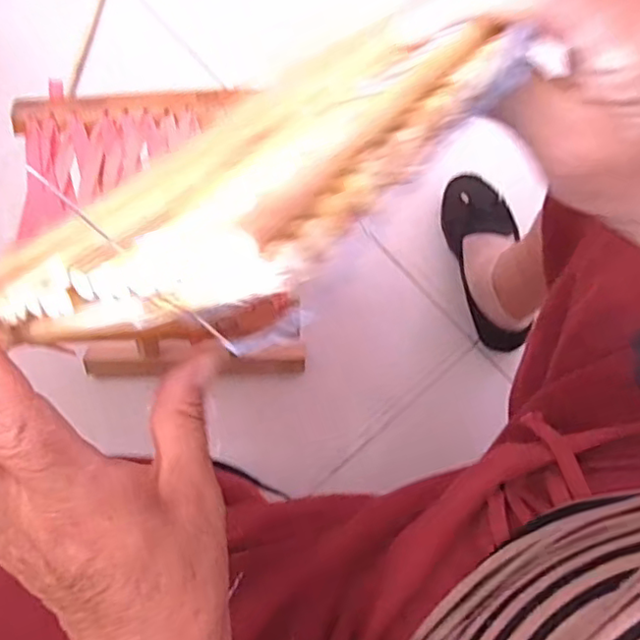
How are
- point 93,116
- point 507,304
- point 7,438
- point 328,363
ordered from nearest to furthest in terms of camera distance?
point 7,438, point 93,116, point 507,304, point 328,363

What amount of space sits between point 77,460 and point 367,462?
61.5 centimetres

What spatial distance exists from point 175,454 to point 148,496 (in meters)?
0.019

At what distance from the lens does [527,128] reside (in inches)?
8.37

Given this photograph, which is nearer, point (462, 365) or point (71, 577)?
point (71, 577)

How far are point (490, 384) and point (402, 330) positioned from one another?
0.130 m

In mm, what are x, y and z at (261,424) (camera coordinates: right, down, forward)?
(-72, 130, 747)

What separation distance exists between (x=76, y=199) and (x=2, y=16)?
518 millimetres

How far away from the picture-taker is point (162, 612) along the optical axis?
200mm

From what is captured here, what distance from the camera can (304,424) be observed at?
758mm

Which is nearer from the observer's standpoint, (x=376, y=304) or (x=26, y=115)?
(x=26, y=115)

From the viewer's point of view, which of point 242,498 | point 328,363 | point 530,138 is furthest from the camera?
point 328,363

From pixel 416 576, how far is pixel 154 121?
466 mm

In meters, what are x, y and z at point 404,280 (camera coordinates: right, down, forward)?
(0.110, -0.050, 0.797)

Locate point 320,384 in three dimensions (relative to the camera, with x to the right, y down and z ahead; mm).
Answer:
(1, 83, 766)

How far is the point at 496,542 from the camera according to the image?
0.347 metres

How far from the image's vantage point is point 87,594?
193 mm

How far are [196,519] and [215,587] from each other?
0.028 meters

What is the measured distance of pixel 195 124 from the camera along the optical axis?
585mm

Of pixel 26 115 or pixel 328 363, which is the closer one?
pixel 26 115

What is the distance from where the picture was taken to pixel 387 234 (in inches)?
32.04

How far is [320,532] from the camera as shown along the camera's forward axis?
0.398m

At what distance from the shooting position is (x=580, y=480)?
0.354 m
